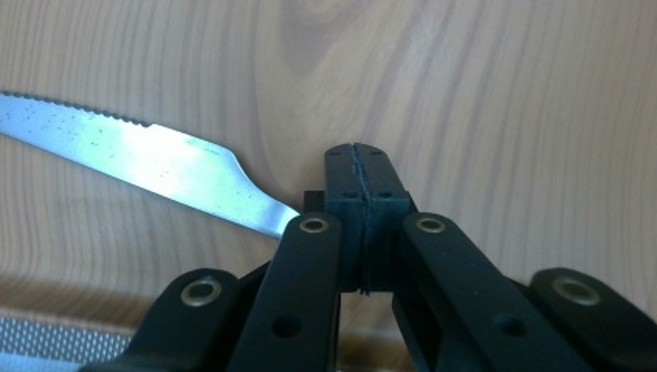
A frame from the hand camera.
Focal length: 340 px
In the real scene, the surface at [216, 141] and the surface at [470, 90] are separated by 8.4 cm, point to point.
The surface at [39, 59] lies at roughly 10.4 cm from the camera.
The surface at [140, 213] sits 10.6 cm from the camera.
The surface at [216, 214] lies at a distance from the surface at [601, 36] of about 14.1 cm.
As the crow flies, the surface at [629, 168] to the surface at [140, 213] is 16.3 cm.
In this image, the depth of the surface at [216, 214] is roughly 10.6 cm.
The camera is separated from the surface at [601, 36] by 11.2 cm.
